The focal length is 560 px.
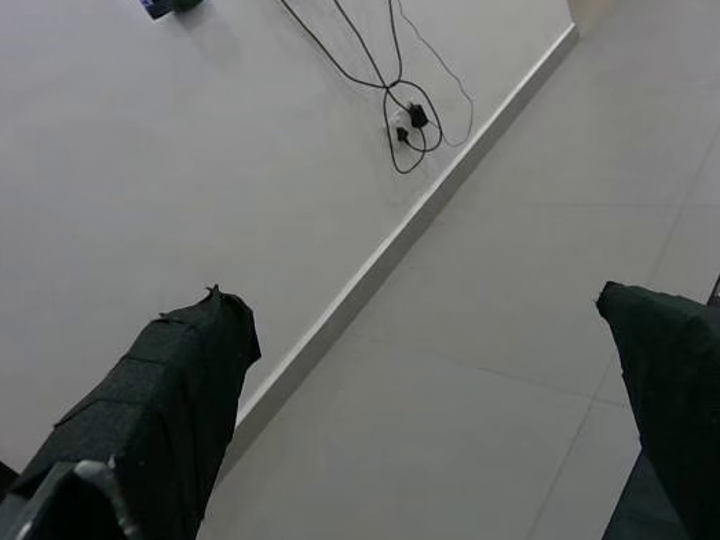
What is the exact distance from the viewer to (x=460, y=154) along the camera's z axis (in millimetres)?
1650

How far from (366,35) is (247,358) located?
141.9 centimetres

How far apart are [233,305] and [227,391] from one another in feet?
0.053

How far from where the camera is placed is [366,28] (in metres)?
1.386

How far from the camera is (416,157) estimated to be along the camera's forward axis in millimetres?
1537

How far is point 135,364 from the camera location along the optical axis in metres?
0.078

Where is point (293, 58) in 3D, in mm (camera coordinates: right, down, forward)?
(-148, -476, 1263)

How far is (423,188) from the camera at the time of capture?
1564 millimetres

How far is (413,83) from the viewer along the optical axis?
1.504 m

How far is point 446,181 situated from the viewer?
160.2cm

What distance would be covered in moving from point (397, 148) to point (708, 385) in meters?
1.459

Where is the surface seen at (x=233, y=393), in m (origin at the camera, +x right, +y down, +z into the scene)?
(-0.021, 0.021, 0.096)

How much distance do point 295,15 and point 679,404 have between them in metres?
1.332

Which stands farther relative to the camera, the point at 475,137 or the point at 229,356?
the point at 475,137

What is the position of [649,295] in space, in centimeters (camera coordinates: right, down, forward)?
(4.8, 0.4, 9.0)

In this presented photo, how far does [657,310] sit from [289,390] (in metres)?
1.270

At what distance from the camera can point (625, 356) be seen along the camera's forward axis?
9.7cm

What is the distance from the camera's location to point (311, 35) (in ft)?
4.224

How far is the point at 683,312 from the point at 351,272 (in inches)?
53.03
